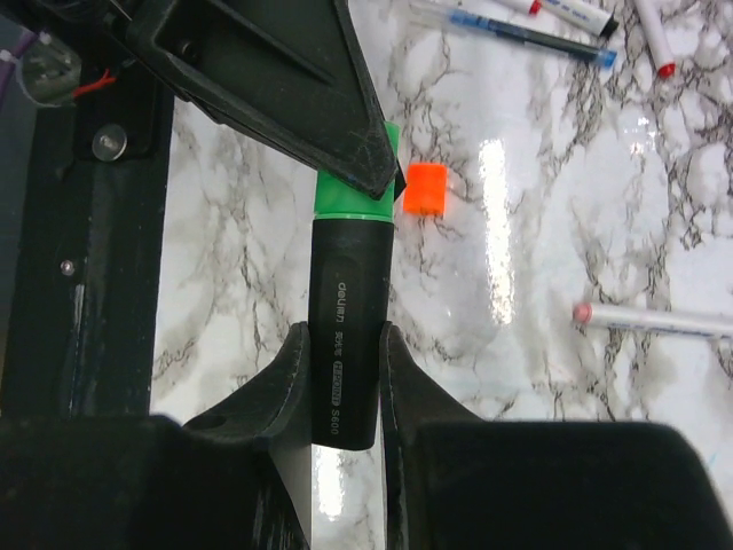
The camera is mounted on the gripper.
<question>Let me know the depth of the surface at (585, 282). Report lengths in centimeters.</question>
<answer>27.4 cm, roughly.</answer>
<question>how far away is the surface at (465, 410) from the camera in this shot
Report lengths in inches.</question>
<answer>It's roughly 3.2 in from the lens.</answer>
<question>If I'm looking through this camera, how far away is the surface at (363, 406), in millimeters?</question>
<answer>Around 136 mm.</answer>
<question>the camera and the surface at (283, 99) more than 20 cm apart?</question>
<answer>no</answer>
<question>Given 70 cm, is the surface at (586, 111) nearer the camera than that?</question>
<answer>yes</answer>
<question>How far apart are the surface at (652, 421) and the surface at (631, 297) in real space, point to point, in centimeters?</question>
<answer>Approximately 27.1 cm.</answer>
